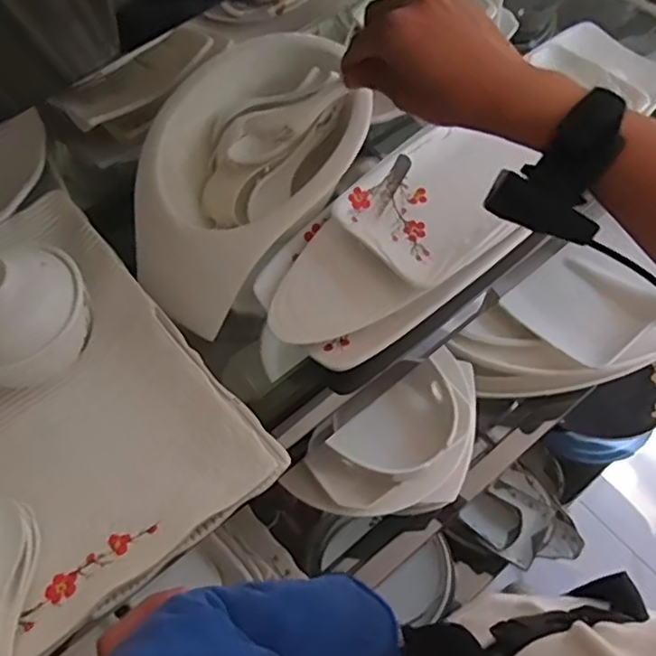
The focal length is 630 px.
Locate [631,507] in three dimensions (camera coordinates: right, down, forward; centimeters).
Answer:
(66.5, 39.4, 138.6)

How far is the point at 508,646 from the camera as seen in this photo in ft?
1.34

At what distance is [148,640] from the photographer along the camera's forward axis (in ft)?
0.83

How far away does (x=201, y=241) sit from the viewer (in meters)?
0.54

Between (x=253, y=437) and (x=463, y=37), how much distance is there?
291mm

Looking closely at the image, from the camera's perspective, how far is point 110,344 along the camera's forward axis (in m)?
0.50

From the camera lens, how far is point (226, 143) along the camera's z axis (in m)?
0.56

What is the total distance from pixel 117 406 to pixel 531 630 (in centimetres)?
33.1

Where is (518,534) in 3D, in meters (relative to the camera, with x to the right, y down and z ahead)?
(0.343, 0.372, 1.138)

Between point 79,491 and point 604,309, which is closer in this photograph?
point 79,491

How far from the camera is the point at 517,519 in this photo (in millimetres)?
1133

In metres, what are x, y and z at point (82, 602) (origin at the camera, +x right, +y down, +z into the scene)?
(-0.158, 0.177, 0.407)

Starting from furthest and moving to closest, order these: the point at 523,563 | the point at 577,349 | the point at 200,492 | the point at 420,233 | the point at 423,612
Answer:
the point at 523,563, the point at 423,612, the point at 577,349, the point at 420,233, the point at 200,492

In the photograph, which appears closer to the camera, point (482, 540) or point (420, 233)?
point (420, 233)

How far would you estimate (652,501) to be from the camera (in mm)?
1400

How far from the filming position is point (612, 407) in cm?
120.5

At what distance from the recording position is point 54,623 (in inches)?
15.72

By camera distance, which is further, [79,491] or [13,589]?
[79,491]

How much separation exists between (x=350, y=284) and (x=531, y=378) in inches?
14.87

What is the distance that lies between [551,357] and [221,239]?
45.2 cm

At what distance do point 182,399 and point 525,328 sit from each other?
1.616 feet

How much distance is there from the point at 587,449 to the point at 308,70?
953mm

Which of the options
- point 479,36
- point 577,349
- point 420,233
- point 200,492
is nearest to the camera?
point 479,36
